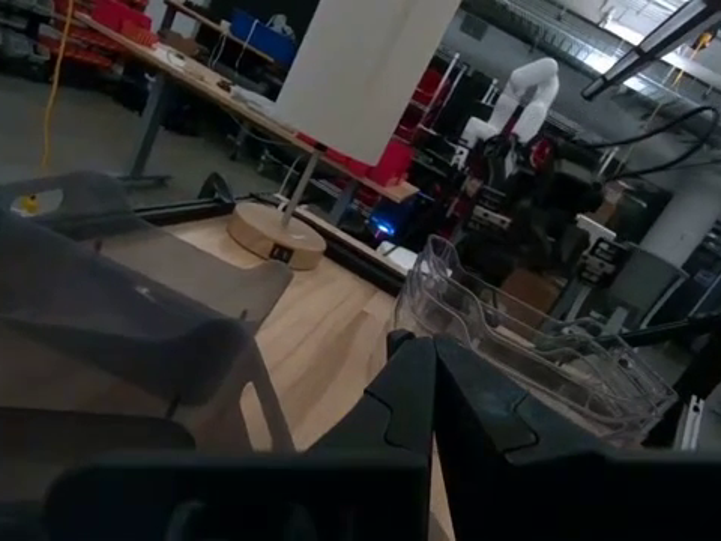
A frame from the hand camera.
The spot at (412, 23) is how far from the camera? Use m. 0.579 m
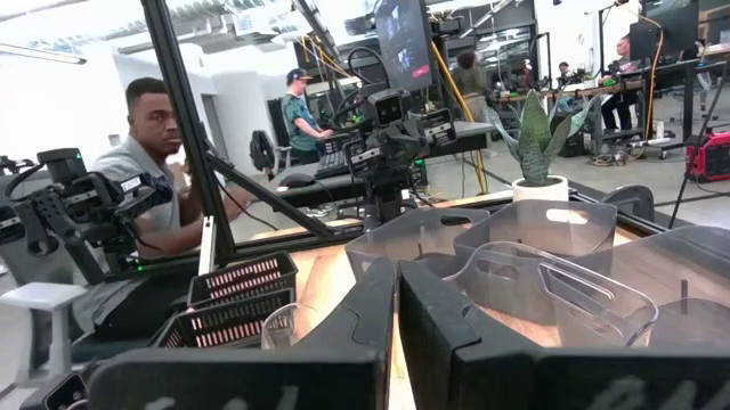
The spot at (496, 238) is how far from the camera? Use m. 0.548 m
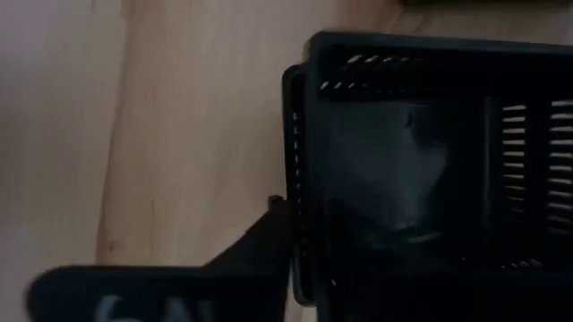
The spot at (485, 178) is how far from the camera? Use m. 0.183 m
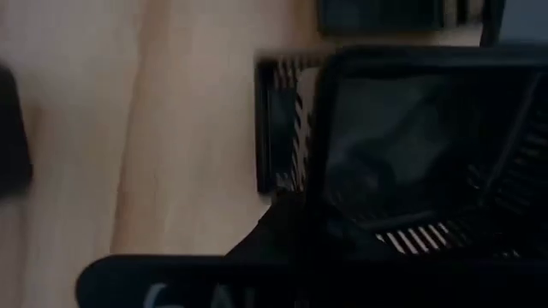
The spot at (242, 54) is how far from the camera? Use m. 0.265 m
